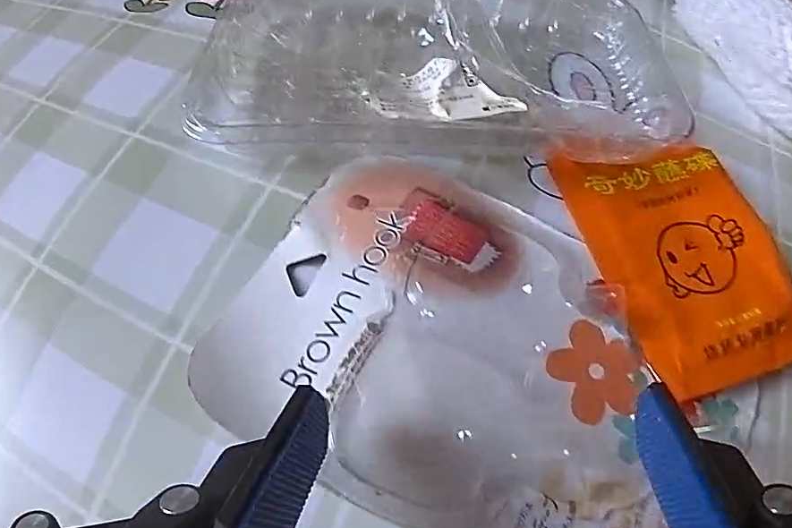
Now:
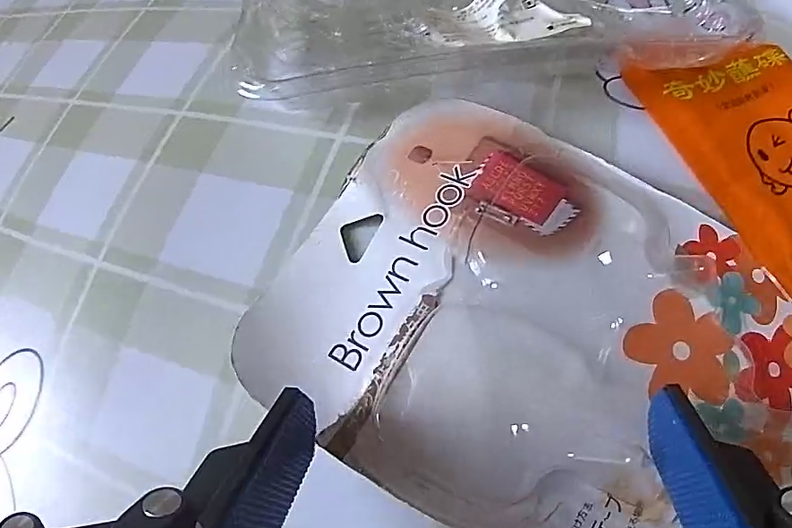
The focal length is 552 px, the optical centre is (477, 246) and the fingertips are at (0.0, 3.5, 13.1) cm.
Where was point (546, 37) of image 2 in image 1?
[479, 118]
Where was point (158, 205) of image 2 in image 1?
[99, 220]
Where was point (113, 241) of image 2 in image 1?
[54, 245]
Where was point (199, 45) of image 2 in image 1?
[163, 69]
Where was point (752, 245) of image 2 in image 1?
[643, 342]
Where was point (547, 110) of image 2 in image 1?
[471, 182]
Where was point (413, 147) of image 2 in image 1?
[351, 195]
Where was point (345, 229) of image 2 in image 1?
[291, 267]
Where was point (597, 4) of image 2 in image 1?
[538, 90]
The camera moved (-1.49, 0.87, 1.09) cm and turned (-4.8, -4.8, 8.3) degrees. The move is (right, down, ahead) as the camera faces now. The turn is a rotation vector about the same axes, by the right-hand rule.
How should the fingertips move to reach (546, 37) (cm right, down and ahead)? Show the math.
In image 1: (479, 118)
Lens distortion: too large to triangulate
Depth ≈ 18.2 cm
Right of the camera ≈ 2.4 cm
Down from the camera ≈ -7.3 cm
From the fingertips = (right, down, depth) - fingertips = (2.4, -7.3, 18.2) - (0.0, 3.5, 13.1) = (2.4, -10.8, 5.1) cm
Is that point where the fingertips would close? no
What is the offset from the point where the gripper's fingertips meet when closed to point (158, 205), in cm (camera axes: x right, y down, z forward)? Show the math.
In image 1: (99, 220)
Lens distortion: too large to triangulate
Depth ≈ 15.9 cm
Right of the camera ≈ -10.5 cm
Down from the camera ≈ -1.3 cm
From the fingertips = (right, down, depth) - fingertips = (-10.5, -1.3, 15.9) - (0.0, 3.5, 13.1) = (-10.5, -4.8, 2.8) cm
Is that point where the fingertips would close? no
